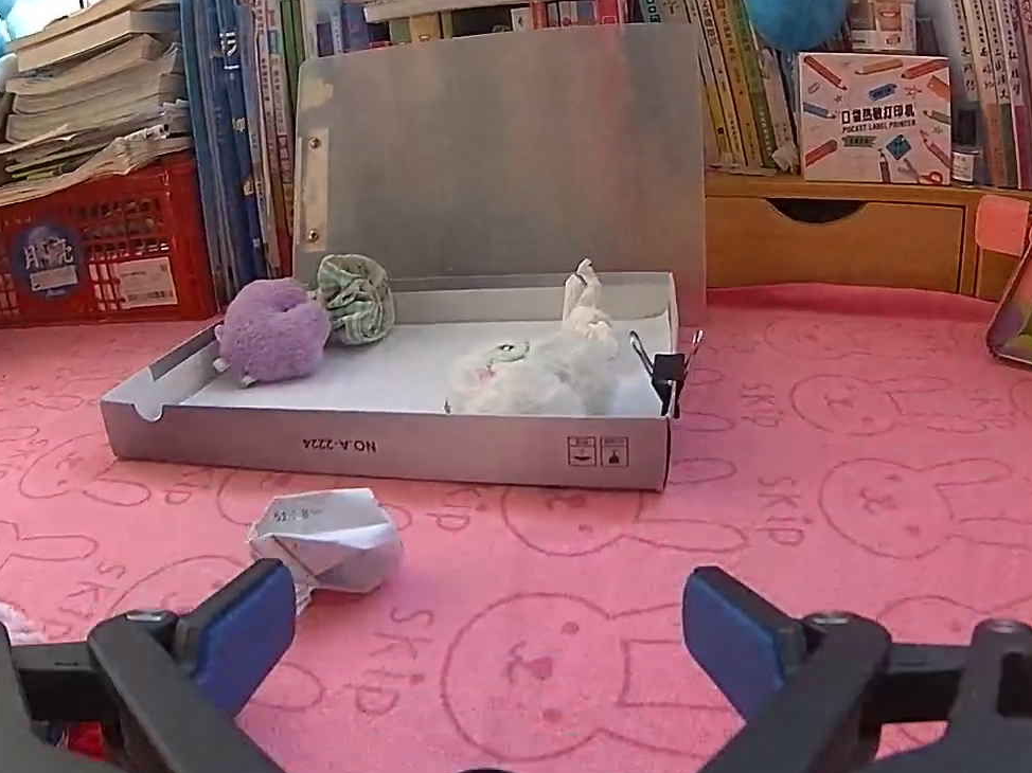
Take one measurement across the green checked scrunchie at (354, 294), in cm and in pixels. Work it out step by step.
Real size ~ 6.6 cm
Opposite edges: (341, 254), (369, 344)
Size in pixels = sqrt((369 - 341)**2 + (344 - 254)**2) = 94 px
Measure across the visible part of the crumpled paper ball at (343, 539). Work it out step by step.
Real size ~ 5.2 cm
Opposite edges: (262, 558), (397, 528)
Size in pixels = sqrt((397 - 262)**2 + (558 - 528)**2) = 138 px
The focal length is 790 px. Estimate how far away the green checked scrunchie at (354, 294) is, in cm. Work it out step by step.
Depth = focal length * real size / size in pixels = 790 * 6.6 / 94 = 55.5 cm
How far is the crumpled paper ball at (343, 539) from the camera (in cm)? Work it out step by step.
Depth = focal length * real size / size in pixels = 790 * 5.2 / 138 = 29.8 cm
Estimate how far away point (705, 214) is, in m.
0.562
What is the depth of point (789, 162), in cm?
57.5
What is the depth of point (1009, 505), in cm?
29.8
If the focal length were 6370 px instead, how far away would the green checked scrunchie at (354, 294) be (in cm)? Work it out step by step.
Depth = focal length * real size / size in pixels = 6370 * 6.6 / 94 = 447.3 cm
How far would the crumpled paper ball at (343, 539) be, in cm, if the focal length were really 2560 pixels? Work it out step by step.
Depth = focal length * real size / size in pixels = 2560 * 5.2 / 138 = 96.5 cm
